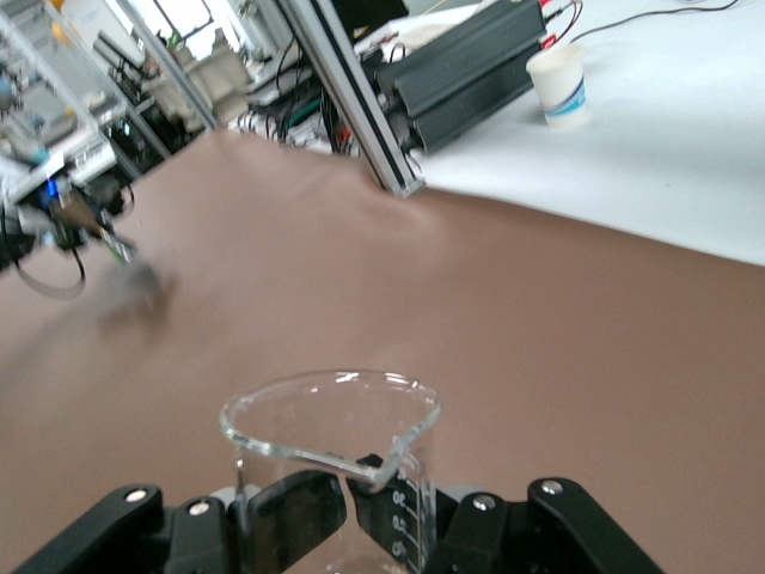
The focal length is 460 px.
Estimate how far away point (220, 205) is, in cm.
96.3
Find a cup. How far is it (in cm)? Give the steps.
Position in the image: (556, 68)
Edges: (553, 48), (559, 125)
Span in pixels = √((559 − 553)² + (125 − 48)²) = 77 px
Real span ≈ 9.5 cm
Distance = focal length × real span ÷ span in pixels = 460 × 9.5 ÷ 77 = 56.8 cm
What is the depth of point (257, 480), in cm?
10.5
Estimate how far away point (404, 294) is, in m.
0.488
